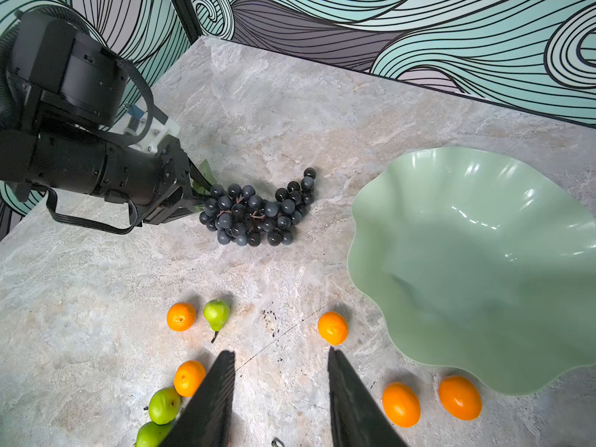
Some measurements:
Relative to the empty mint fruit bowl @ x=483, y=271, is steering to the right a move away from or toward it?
Toward
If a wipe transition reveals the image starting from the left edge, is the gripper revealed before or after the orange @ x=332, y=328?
Before
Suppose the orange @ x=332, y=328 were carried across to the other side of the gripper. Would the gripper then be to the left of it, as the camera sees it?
No
